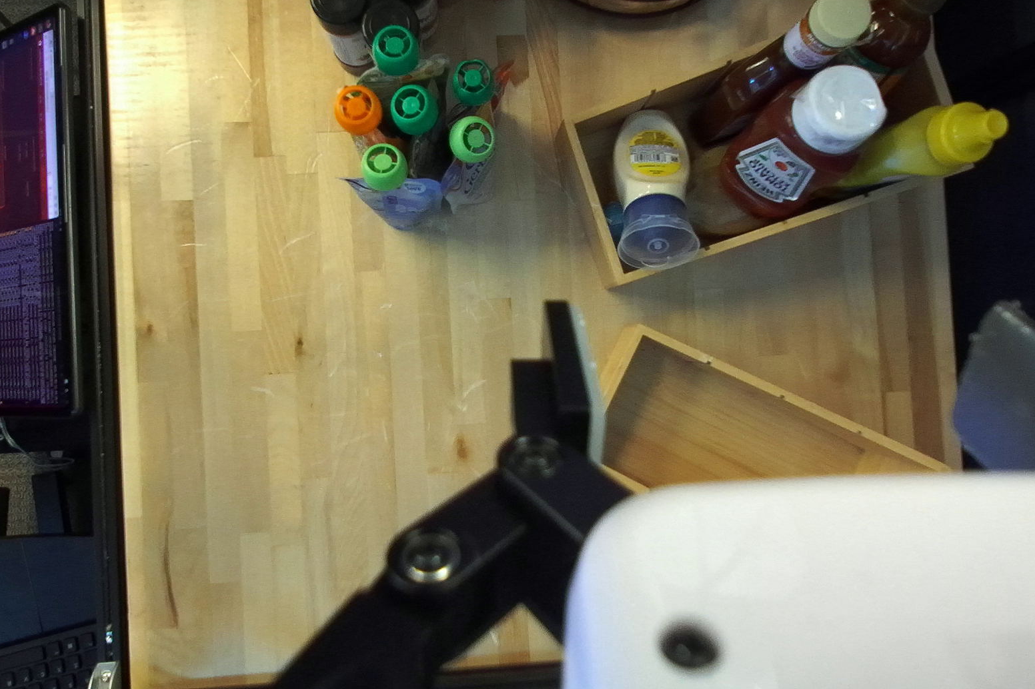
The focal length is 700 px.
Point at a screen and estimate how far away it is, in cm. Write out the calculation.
Pixel: (13, 222)
Opposite edges: (1, 35), (10, 413)
Size in pixels = √((10 − 1)² + (413 − 35)²) = 378 px
True size ≈ 35.2 cm
Depth = focal length × true size / size in pixels = 700 × 35.2 / 378 = 65.2 cm
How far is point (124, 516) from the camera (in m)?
0.623
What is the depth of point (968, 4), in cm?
81.0
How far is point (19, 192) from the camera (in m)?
0.642
